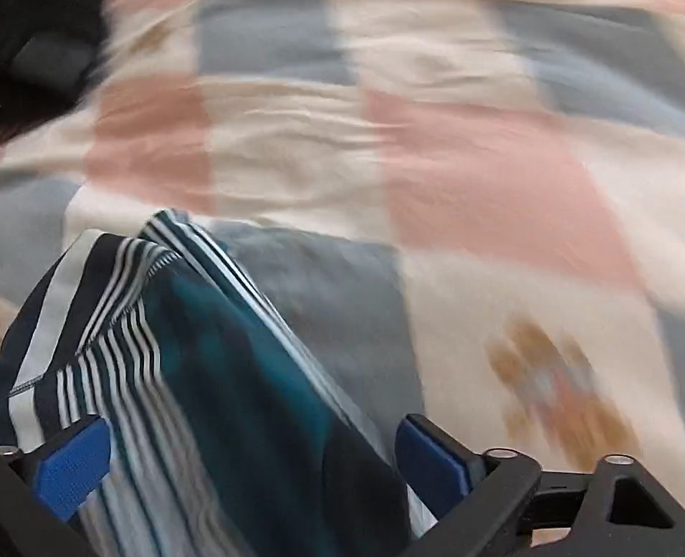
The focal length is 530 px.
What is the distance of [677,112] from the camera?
288 millimetres

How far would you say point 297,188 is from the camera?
0.35 metres

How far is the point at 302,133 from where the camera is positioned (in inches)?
14.34

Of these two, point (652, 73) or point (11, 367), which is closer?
point (11, 367)

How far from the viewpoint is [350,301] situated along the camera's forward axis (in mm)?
288

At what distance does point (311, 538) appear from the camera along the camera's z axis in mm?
177

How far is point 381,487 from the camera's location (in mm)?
177

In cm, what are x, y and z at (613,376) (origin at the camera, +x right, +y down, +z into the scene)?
(12.9, 4.3, 22.6)

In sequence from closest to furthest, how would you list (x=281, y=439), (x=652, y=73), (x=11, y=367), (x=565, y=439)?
(x=281, y=439)
(x=565, y=439)
(x=11, y=367)
(x=652, y=73)

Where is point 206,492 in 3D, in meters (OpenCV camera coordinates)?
(-0.051, 0.084, 0.193)

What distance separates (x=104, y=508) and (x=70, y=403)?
6.2 centimetres

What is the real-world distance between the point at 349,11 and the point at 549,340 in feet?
1.01

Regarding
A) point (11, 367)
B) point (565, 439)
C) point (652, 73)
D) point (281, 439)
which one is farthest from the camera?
point (652, 73)

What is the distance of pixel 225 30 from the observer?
1.398ft

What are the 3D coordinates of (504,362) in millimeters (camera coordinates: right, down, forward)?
(78, 39, 246)

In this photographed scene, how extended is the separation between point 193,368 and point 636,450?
0.20 m

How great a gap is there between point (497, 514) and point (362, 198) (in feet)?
0.87

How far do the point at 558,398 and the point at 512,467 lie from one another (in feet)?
0.52

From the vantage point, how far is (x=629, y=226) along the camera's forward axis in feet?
0.85

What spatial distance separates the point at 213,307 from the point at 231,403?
0.05 metres

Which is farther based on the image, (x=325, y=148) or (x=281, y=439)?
(x=325, y=148)

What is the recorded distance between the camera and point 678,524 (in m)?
0.07

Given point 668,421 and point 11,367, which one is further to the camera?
point 11,367
